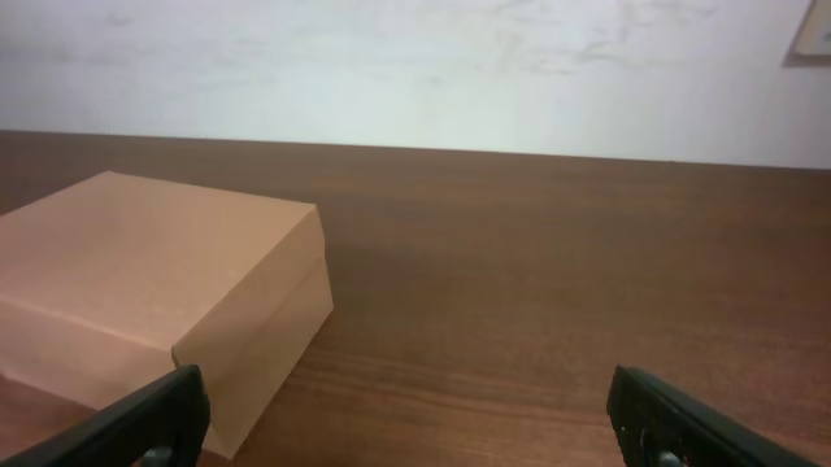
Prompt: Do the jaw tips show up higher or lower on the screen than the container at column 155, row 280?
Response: Lower

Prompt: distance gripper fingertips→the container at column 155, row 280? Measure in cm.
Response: Approximately 19.0 cm

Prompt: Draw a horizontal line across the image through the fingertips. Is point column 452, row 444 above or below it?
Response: Below

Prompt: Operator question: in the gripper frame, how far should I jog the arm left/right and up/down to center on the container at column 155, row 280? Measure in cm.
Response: Left: 13.9 cm / down: 4.6 cm

